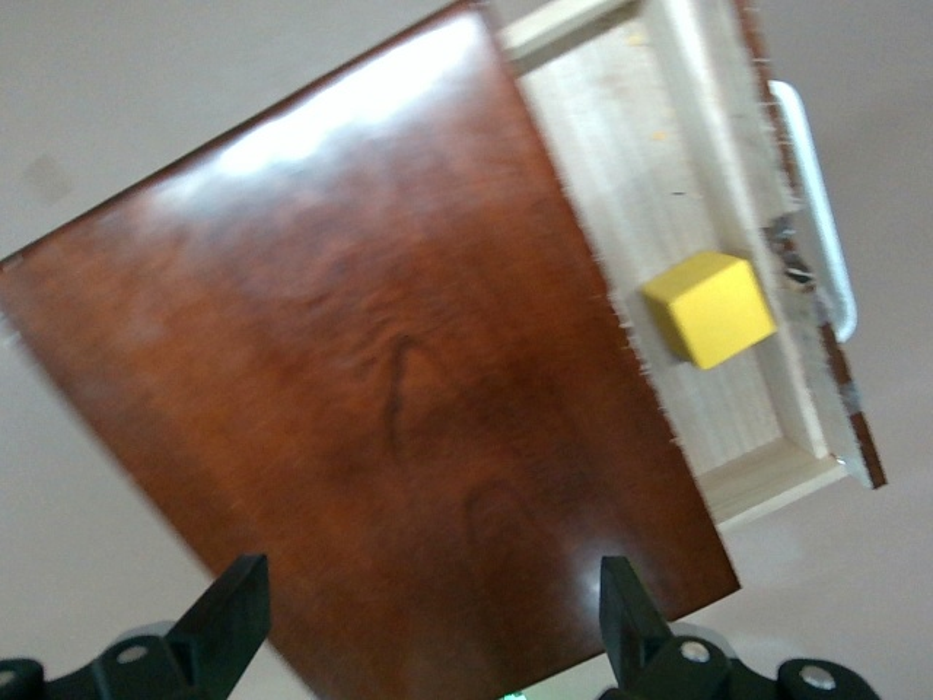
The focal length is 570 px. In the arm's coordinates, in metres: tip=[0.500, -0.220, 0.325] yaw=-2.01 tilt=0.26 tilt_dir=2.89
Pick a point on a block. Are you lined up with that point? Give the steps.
Block: pixel (707, 305)
Going straight down, the gripper lands at: (437, 399)
Gap right in the picture ≈ 0.153 m
Gap up in the picture ≈ 0.032 m
Picture right, in the arm's axes = (cos(yaw), sin(yaw)) = (cos(-2.01), sin(-2.01)) = (-0.425, -0.905)
Picture up, in the arm's axes = (-sin(yaw), cos(yaw)) = (0.905, -0.425)
Move = gap right × picture right + gap up × picture up = 0.153 × (-0.425, -0.905) + 0.032 × (0.905, -0.425) = (-0.036, -0.152) m
Target = tip + move = (0.500, -0.220) + (-0.036, -0.152) = (0.464, -0.372) m
Distance to move = √((-0.036)² + (-0.152)²) = 0.156 m
Lined up (within 0.02 m)? 0.156 ≥ 0.02, so no
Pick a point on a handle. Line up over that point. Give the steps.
Handle: pixel (850, 320)
Going straight down, the gripper lands at: (437, 399)
Gap right in the picture ≈ 0.258 m
Gap up in the picture ≈ 0.013 m
Picture right, in the arm's axes = (cos(yaw), sin(yaw)) = (cos(-2.01), sin(-2.01)) = (-0.425, -0.905)
Picture up, in the arm's axes = (-sin(yaw), cos(yaw)) = (0.905, -0.425)
Move = gap right × picture right + gap up × picture up = 0.258 × (-0.425, -0.905) + 0.013 × (0.905, -0.425) = (-0.098, -0.239) m
Target = tip + move = (0.500, -0.220) + (-0.098, -0.239) = (0.402, -0.459) m
Distance to move = √((-0.098)² + (-0.239)²) = 0.258 m
Lined up to begin with (within 0.02 m)? 0.258 ≥ 0.02, so no
